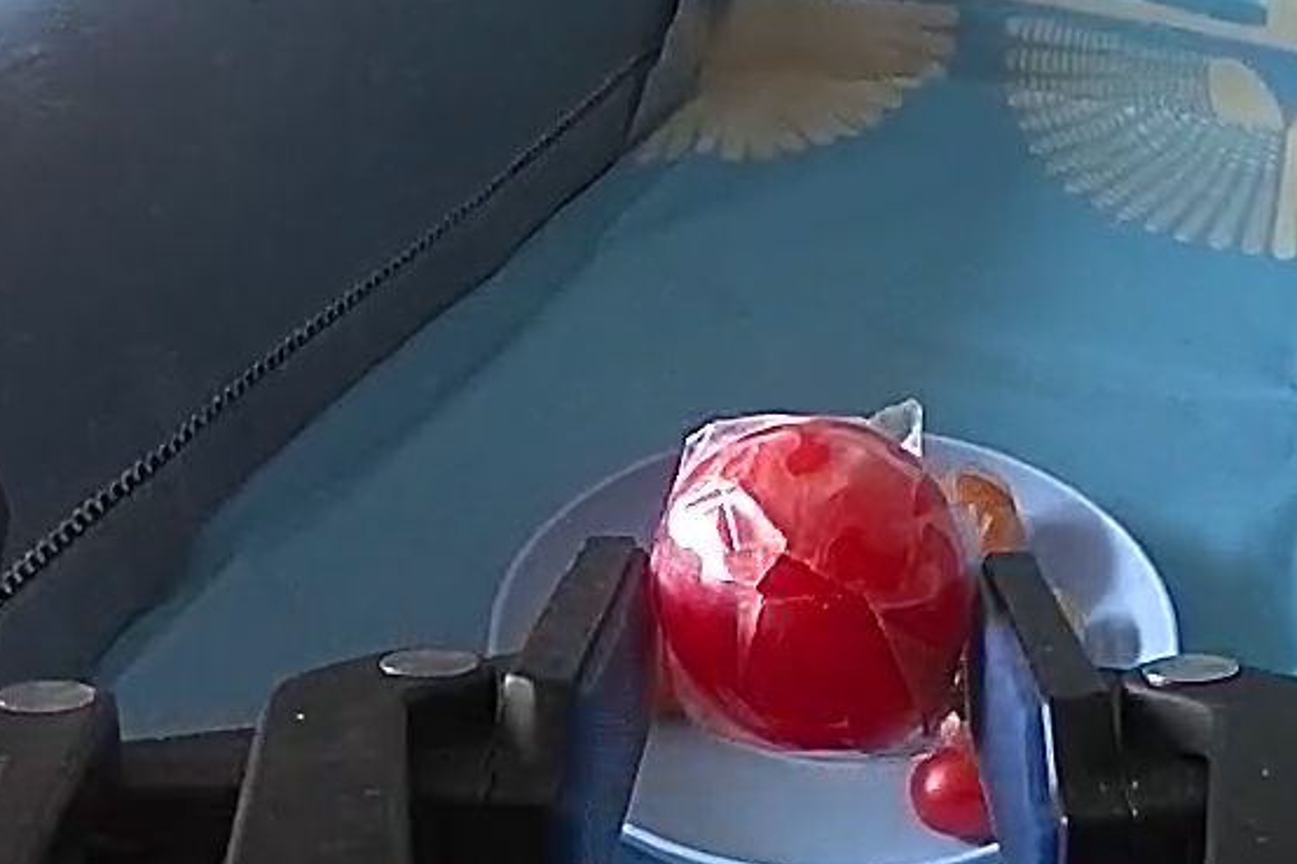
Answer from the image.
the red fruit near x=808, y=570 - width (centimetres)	2.4
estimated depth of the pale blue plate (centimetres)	42.8
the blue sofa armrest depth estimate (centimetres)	54.9
